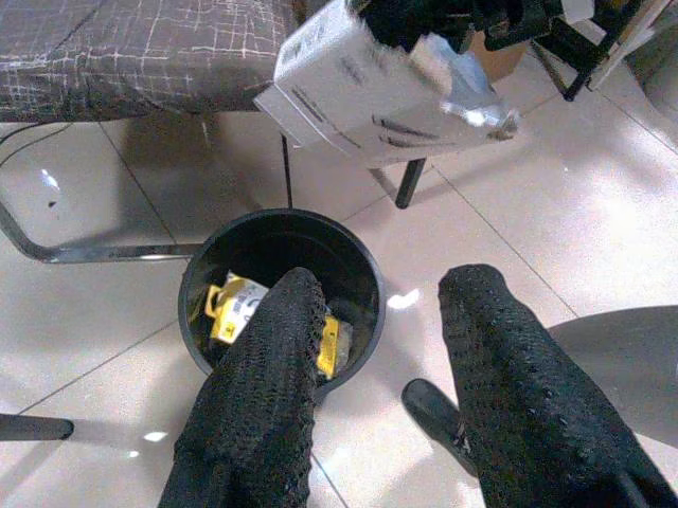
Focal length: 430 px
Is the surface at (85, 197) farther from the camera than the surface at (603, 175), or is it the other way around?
the surface at (603, 175)
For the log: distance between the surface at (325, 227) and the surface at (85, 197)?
20.9 inches
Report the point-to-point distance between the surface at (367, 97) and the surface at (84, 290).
26.5 inches
